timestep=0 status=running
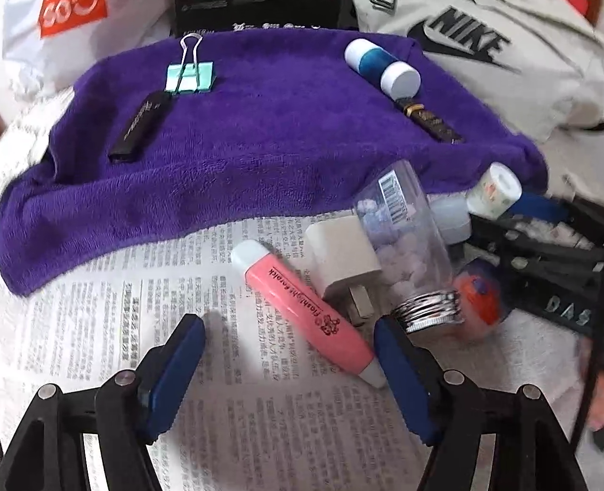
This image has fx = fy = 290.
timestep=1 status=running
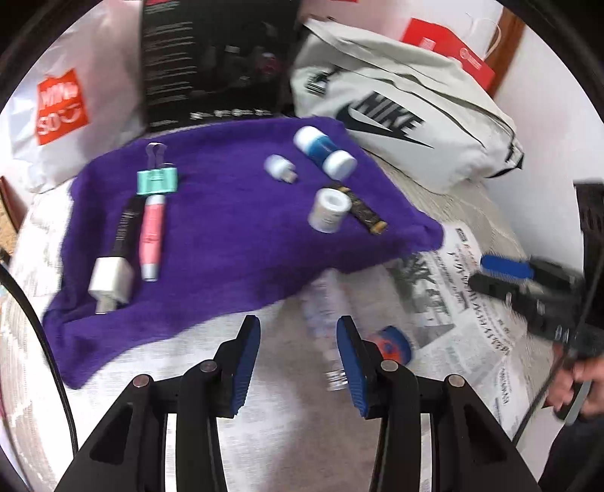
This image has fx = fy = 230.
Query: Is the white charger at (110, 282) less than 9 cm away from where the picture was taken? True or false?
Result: False
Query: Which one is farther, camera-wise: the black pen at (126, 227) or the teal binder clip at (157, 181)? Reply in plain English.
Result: The teal binder clip lies farther out.
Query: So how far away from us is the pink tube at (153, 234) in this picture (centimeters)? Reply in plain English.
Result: Approximately 16.5 cm.
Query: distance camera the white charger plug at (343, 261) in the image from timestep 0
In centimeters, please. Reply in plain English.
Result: Approximately 11.5 cm.
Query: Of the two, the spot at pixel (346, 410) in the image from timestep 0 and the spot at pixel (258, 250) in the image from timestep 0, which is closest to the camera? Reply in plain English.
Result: Looks like the spot at pixel (346, 410) in the image from timestep 0.
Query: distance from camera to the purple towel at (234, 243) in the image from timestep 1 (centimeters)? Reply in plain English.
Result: Its depth is about 19.0 cm.
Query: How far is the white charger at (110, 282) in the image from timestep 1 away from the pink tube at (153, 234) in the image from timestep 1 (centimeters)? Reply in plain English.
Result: Roughly 5.7 cm in a straight line.
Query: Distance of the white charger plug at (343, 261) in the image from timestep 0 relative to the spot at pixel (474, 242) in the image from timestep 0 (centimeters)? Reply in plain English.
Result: I'd say 8.2 cm.
